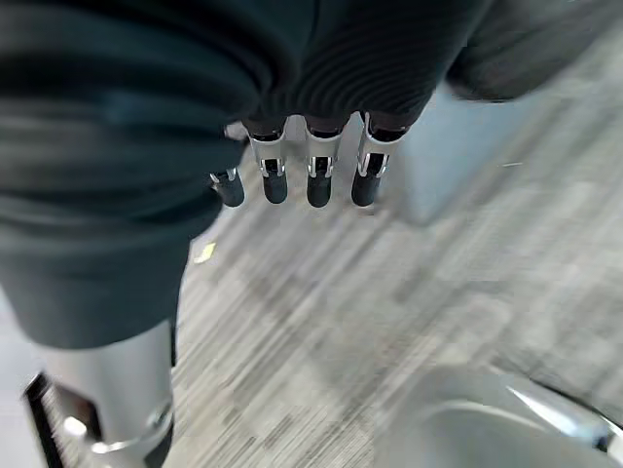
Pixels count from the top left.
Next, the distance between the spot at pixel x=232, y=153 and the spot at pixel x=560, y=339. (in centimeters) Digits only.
63.7
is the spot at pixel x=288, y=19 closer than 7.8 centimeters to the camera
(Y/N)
Y.
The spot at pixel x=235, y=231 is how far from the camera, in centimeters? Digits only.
84.6
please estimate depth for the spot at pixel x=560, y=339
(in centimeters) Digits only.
49.4
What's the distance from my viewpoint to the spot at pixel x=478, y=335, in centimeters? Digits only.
54.8
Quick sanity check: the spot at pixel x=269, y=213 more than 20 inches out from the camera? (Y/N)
Y.
